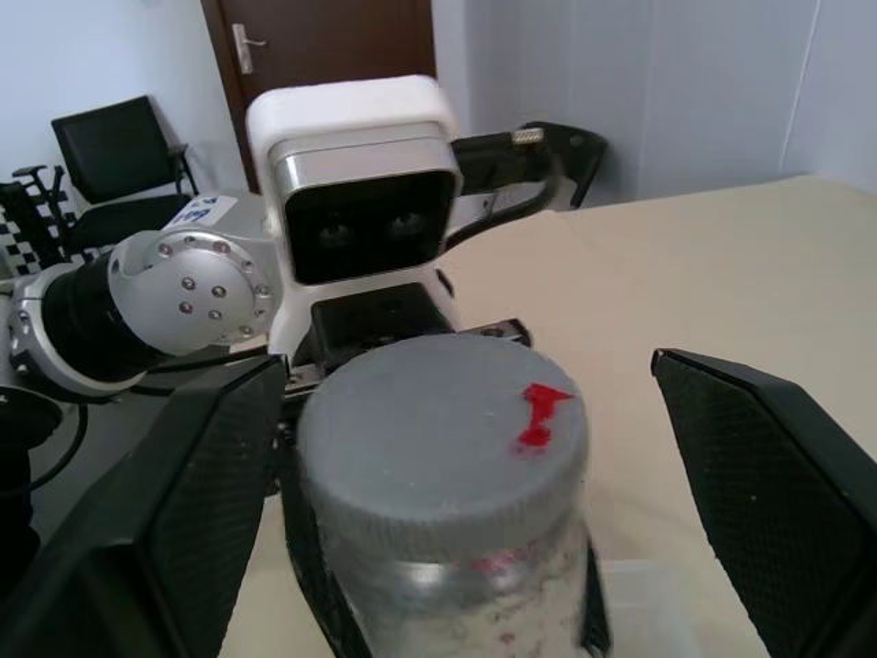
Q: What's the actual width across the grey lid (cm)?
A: Width-wise, the grey lid comes in at 4.0 cm.
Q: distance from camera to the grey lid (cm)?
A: Seen from the camera, the grey lid lies at a depth of 7.2 cm.
